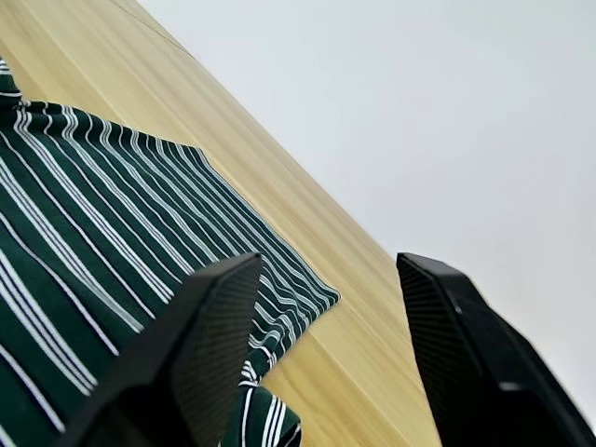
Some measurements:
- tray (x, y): Tray not found.
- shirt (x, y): column 93, row 213
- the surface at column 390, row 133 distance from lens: 61.9 centimetres.
